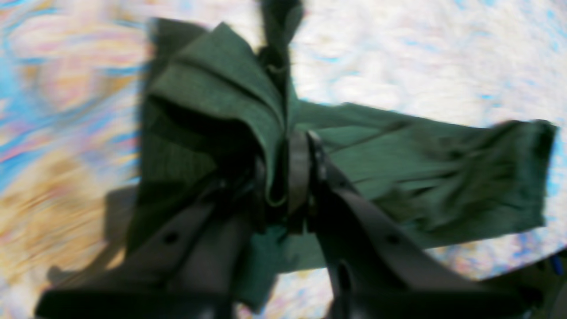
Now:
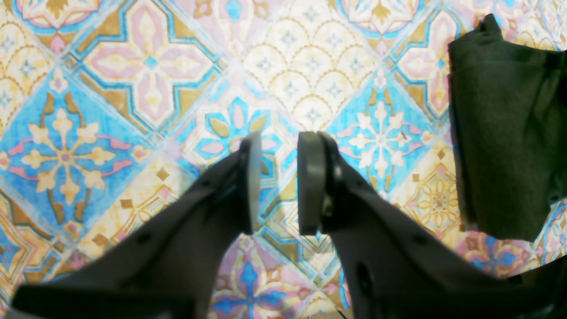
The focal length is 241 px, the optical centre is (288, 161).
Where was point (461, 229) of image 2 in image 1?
hidden
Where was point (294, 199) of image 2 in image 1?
hidden
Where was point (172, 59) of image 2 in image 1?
[99, 41]
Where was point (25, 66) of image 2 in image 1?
out of view
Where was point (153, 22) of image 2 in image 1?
out of view
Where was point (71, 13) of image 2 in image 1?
out of view
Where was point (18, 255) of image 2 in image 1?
out of view
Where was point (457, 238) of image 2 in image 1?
hidden
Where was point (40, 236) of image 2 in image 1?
out of view
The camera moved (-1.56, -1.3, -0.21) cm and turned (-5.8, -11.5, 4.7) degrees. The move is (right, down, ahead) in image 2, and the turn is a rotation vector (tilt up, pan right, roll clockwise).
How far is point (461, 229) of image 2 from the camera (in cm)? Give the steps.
Match in image 1: hidden, so can't triangulate
Depth by eye ~ 24.0 cm
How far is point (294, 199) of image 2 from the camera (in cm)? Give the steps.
Match in image 1: hidden, so can't triangulate
Depth by eye ~ 20.5 cm
